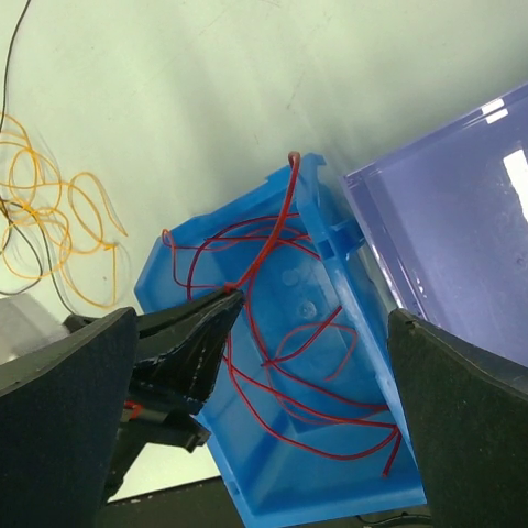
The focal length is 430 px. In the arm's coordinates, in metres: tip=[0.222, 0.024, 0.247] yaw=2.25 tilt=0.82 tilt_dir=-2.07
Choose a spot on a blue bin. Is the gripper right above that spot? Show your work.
Blue bin: at (279, 484)
Spot straight below the gripper: (340, 267)
Gap right in the picture ≈ -0.054 m
Gap up in the picture ≈ -0.183 m
Picture right, in the arm's axes = (cos(yaw), sin(yaw)) = (cos(2.25), sin(2.25)) = (-0.628, 0.778)
Picture up, in the arm's axes = (-sin(yaw), cos(yaw)) = (-0.778, -0.628)
Move = gap right · picture right + gap up · picture up = -0.054 · (-0.628, 0.778) + (-0.183) · (-0.778, -0.628) = (0.176, 0.073) m
Goal = tip + move = (0.222, 0.024) + (0.176, 0.073) = (0.398, 0.097) m
Distance to move = √(0.176² + 0.073²) = 0.191 m
Lined up (within 0.02 m)? 0.191 ≥ 0.02, so no
